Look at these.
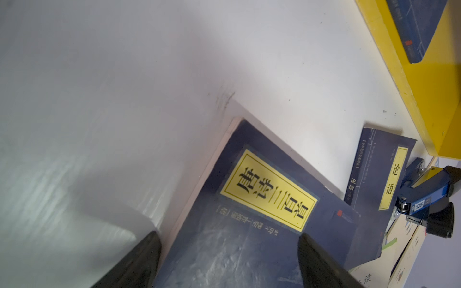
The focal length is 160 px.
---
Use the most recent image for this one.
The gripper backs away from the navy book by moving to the left.
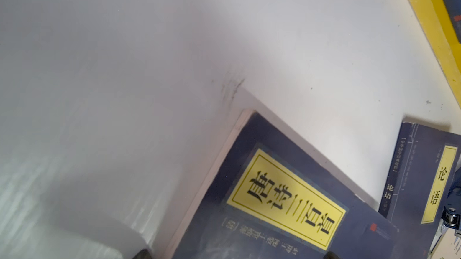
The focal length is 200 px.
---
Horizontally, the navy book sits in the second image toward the right.
